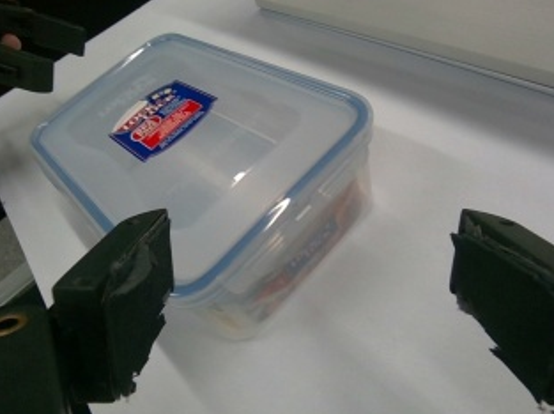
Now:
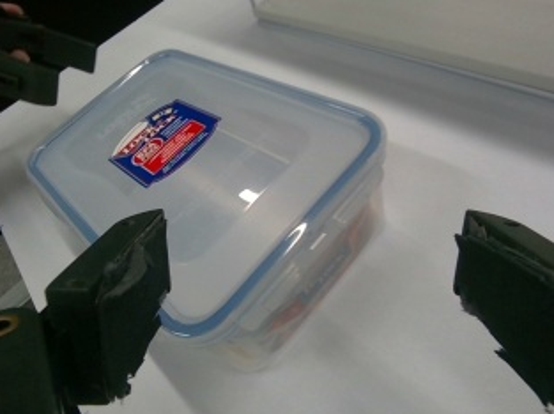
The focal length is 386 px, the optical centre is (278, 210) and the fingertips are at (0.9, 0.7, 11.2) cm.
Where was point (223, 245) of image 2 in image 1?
[212, 216]
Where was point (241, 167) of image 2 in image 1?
[231, 146]
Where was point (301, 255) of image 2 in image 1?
[287, 225]
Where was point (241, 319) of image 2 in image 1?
[228, 281]
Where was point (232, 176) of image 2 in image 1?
[222, 154]
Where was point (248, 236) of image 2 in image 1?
[235, 209]
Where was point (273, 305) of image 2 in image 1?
[259, 271]
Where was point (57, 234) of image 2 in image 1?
[58, 207]
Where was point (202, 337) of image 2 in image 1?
[190, 297]
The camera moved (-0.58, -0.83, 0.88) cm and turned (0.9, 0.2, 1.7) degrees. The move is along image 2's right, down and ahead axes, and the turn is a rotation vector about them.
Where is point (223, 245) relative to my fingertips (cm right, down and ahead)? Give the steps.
Same point in image 1: (212, 216)
Lens distortion: small
Corrected for the turn = (212, 216) rotated by (-0.9, -0.2, -1.7) degrees = (211, 224)
Disparity in y = 224 - 245 = -21 px
Pixels from centre = 224 - 210 = 14 px
Depth = (focal length * move down - pixels from centre * move ahead) / disparity = (386 * (-0.83) - 14 * 0.88) / (-21) = (-320.38 - 12.32) / (-21) = -332.7 / (-21) = 15.8 cm
Right of the camera = (x - centre x) * depth / focal length = (223 - 278) * 15.8 / 386 = -2.3 cm
Down from the camera = (y - centre y) * depth / focal length = (245 - 210) * 15.8 / 386 = 1.4 cm
From the fingertips = (right, down, depth) - fingertips = (-2.3, 1.4, 15.8) - (0.9, 0.7, 11.2) = (-3.2, 0.7, 4.6) cm
If I closed now, would that point be between the fingertips? no
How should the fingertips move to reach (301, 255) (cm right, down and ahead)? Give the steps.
Same point in image 1: (287, 225)
Lens distortion: small
Corrected for the turn = (287, 225) rotated by (-0.9, -0.2, -1.7) degrees = (286, 231)
Disparity in y = 231 - 255 = -24 px
Pixels from centre = 231 - 210 = 21 px
Depth = (focal length * move down - pixels from centre * move ahead) / disparity = (386 * (-0.83) - 21 * 0.88) / (-24) = (-320.38 - 18.48) / (-24) = -338.86 / (-24) = 14.1 cm
Right of the camera = (x - centre x) * depth / focal length = (301 - 278) * 14.1 / 386 = 0.8 cm
Down from the camera = (y - centre y) * depth / focal length = (255 - 210) * 14.1 / 386 = 1.6 cm
From the fingertips = (right, down, depth) - fingertips = (0.8, 1.6, 14.1) - (0.9, 0.7, 11.2) = (-0.1, 0.9, 2.9) cm
If I closed now, would that point be between the fingertips? no
